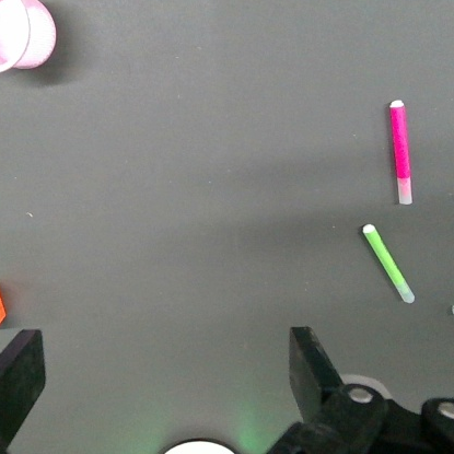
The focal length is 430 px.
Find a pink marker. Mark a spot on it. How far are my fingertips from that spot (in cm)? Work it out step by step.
Where the fingertips would meet: pixel (168, 356), depth: about 16.4 cm
Pink marker: pixel (399, 126), depth: about 51.1 cm
Forward = object depth - fingertip depth = 51.1 - 16.4 = 34.7 cm
Right of the fingertips: about 25.9 cm
Down from the fingertips: about -14.7 cm
Straight-line distance = sqrt(forward^2 + right^2 + down^2) = sqrt(34.7^2 + 25.9^2 + (-14.7)^2) = 45.7 cm
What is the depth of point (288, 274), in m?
0.582
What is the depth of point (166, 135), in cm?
52.7
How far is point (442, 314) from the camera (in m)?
0.599
